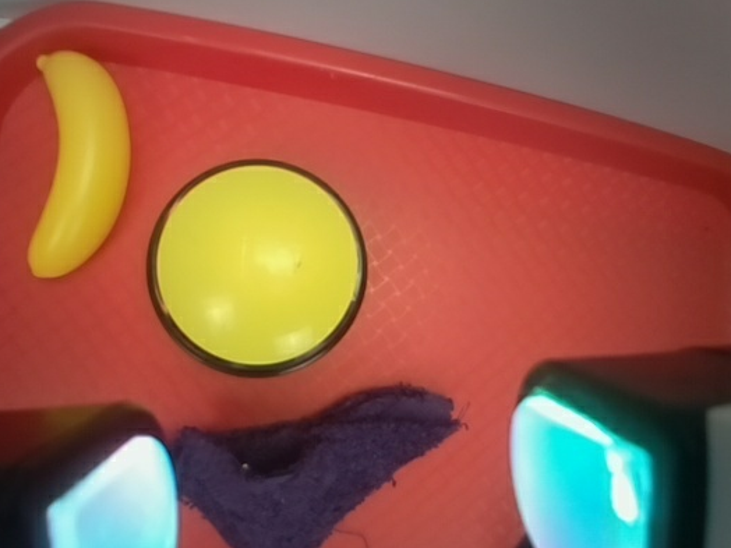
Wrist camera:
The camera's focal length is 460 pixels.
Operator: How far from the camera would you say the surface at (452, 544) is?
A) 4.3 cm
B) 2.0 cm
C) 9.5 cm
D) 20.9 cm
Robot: D
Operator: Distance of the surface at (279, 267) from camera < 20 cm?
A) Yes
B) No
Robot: A
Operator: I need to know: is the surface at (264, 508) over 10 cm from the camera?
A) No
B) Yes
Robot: B
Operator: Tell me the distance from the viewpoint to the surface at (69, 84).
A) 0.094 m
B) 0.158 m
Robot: B
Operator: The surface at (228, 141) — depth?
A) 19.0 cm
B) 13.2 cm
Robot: A
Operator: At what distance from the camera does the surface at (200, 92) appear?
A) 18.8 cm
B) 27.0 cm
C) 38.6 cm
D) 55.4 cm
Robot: A
